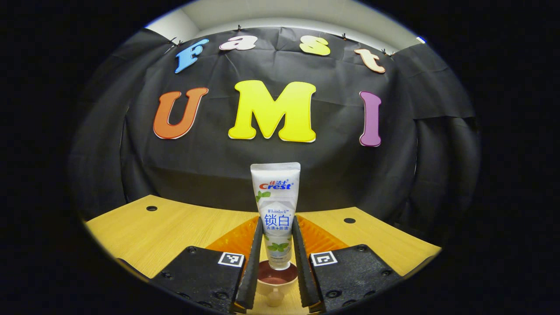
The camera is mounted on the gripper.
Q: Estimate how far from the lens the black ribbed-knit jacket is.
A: I can't answer that: there isn't a black ribbed-knit jacket in the photo.
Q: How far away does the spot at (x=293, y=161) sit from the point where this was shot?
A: 21.5 inches
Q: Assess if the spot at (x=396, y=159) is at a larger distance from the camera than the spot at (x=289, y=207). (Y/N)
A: Y
